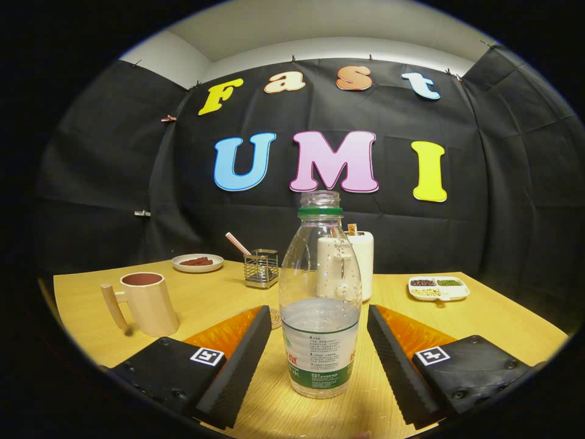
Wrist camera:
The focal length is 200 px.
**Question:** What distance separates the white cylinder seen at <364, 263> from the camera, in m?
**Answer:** 0.375

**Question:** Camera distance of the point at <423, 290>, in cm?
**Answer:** 35.7

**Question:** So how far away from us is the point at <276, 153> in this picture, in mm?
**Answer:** 840

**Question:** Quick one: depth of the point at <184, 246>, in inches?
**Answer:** 39.4

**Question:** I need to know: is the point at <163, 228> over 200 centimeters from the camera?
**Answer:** No.

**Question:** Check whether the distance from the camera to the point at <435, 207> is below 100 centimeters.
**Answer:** Yes.

